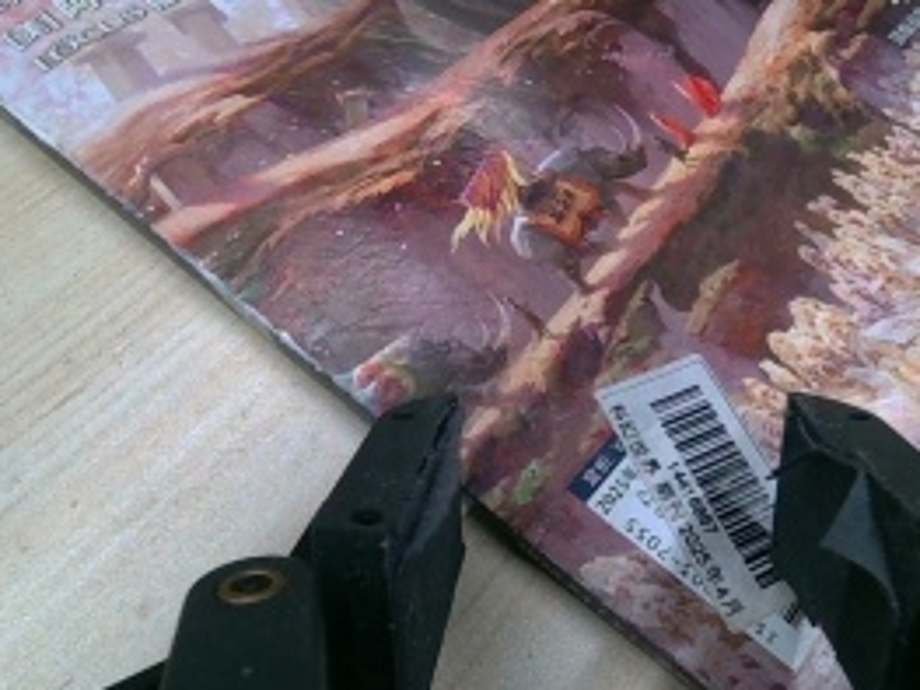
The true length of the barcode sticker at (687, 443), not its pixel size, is 4.0cm.
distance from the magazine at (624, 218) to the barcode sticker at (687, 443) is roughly 4.3cm
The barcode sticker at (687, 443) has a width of 1.9cm.
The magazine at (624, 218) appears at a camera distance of 13.3cm.
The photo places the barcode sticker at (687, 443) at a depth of 11.7cm.
